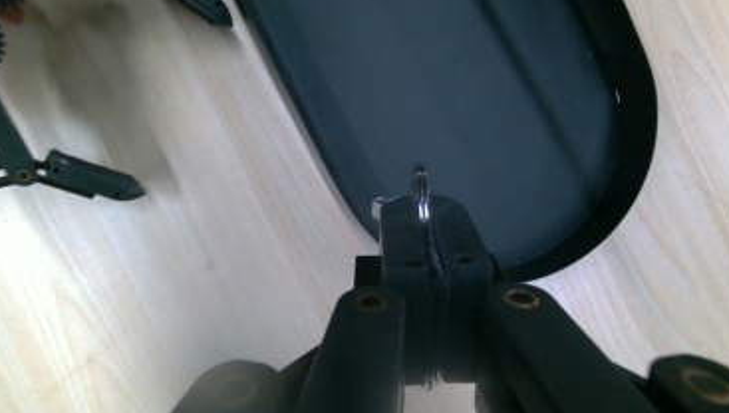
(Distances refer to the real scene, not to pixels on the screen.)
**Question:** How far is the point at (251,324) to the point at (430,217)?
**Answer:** 160 mm

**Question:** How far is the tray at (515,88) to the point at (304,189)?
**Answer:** 122 mm

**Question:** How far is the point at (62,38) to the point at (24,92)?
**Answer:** 35 mm

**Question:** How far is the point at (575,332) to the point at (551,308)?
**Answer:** 7 mm

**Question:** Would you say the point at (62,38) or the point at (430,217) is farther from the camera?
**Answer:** the point at (62,38)

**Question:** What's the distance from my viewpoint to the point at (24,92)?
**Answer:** 233 mm

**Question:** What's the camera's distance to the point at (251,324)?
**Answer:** 233 mm

